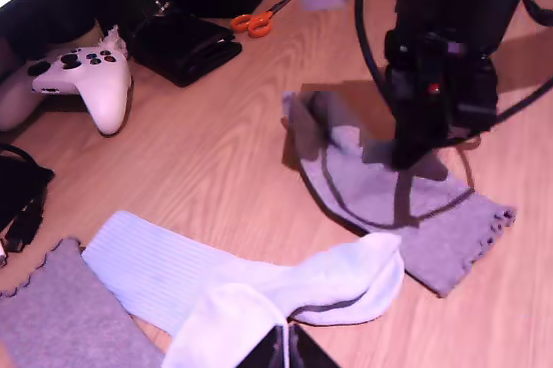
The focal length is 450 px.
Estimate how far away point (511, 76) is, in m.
0.417
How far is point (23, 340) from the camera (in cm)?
32.2
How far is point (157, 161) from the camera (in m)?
0.421
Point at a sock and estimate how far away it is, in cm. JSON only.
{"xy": [79, 352], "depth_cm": 30.9}
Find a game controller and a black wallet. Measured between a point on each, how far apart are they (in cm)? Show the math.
Game controller: at (90, 72), depth ≈ 45.1 cm
Black wallet: at (179, 45), depth ≈ 49.4 cm
Gap across the image ≈ 9.2 cm
Depth gap = 49.4 - 45.1 = 4.3 cm
Distance = √(gap across the image² + depth gap²) = √(9.2² + 4.3²) = 10.2 cm
